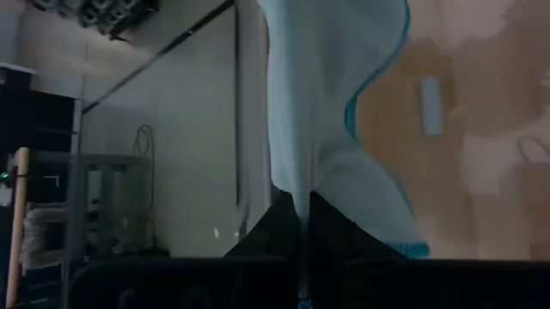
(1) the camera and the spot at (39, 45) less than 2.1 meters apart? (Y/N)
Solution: N
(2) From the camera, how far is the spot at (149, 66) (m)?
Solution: It's about 2.553 meters away.
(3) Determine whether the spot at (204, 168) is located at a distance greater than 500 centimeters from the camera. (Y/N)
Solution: N
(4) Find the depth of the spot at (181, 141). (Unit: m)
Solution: That's 2.075 meters.
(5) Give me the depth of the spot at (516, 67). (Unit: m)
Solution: I'd estimate 0.150 meters.
